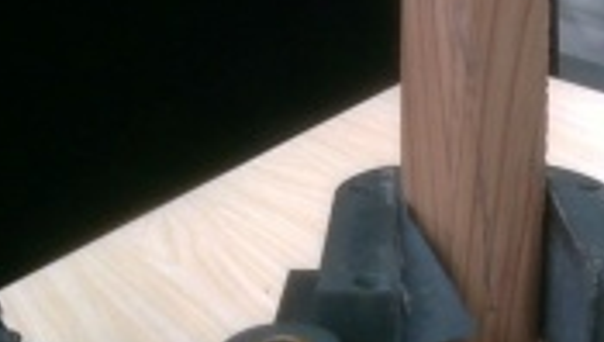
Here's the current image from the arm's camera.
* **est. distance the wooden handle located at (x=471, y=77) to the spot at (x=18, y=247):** 128.7 centimeters
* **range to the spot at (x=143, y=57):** 129.9 centimeters
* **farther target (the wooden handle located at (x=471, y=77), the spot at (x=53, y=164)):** The spot at (x=53, y=164)
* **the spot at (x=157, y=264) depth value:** 56.3 centimeters
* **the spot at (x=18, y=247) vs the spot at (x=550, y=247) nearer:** The spot at (x=550, y=247)
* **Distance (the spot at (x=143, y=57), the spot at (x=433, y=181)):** 125.3 centimeters
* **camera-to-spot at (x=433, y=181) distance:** 9.2 centimeters
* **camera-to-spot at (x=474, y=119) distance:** 8.8 centimeters
